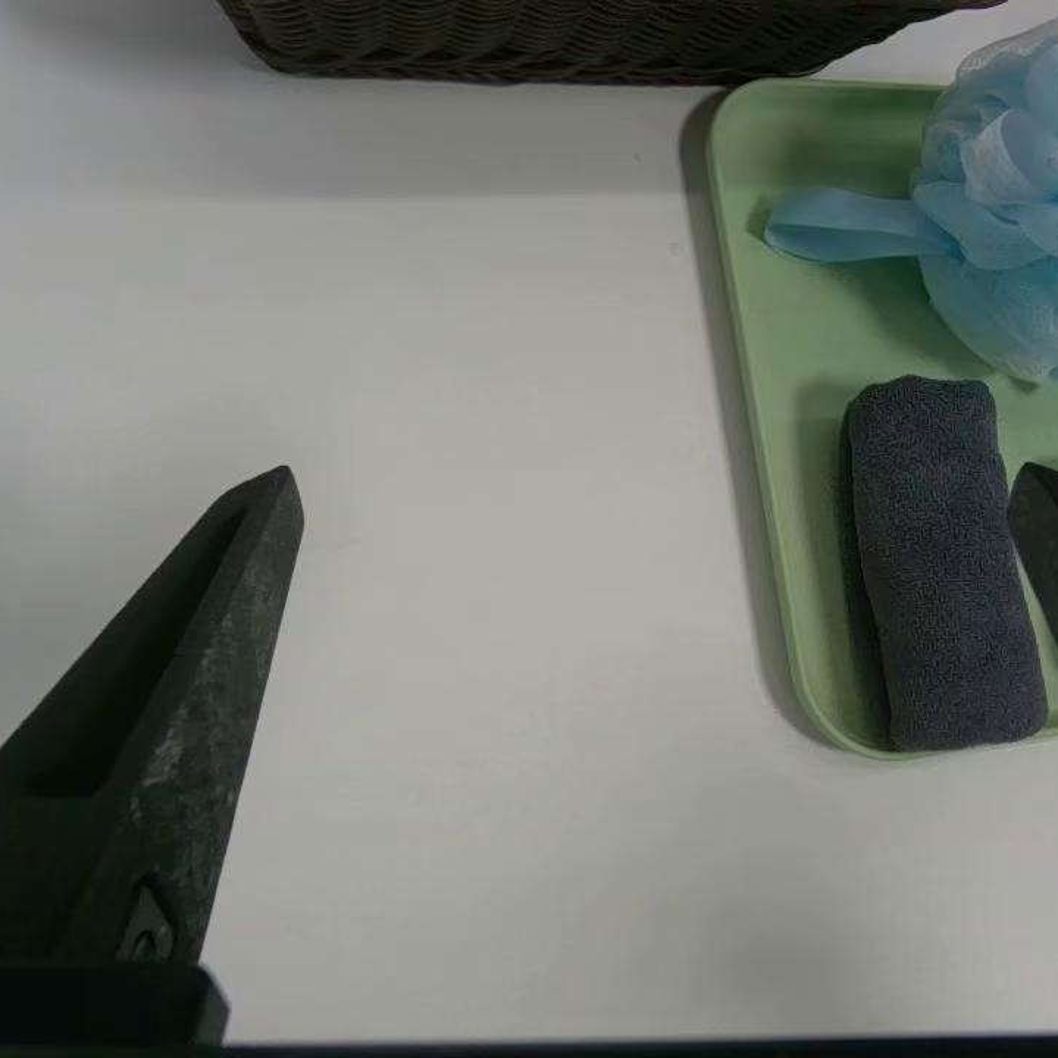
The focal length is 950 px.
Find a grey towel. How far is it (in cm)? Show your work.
Pixel: (947, 600)
Edge pixels: (908, 376), (973, 744)
Apparent size = sqrt((973 - 908)^2 + (744 - 376)^2) = 374 px
Real size: about 12.5 cm
Distance from the camera = focal length * real size / apparent size = 950 * 12.5 / 374 = 31.8 cm
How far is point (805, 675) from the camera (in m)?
0.331
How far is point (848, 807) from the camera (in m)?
0.333
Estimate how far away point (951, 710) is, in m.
0.305
